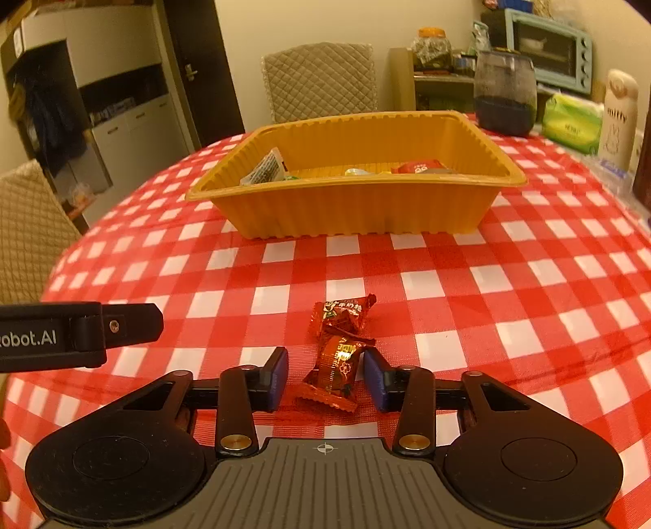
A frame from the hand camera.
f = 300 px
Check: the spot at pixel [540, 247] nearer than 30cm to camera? yes
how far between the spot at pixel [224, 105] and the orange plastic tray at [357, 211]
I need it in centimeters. about 312.6cm
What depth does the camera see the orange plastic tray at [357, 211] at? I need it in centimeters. about 23.7cm
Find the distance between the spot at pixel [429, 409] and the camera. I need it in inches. about 2.7in
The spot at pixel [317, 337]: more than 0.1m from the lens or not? yes
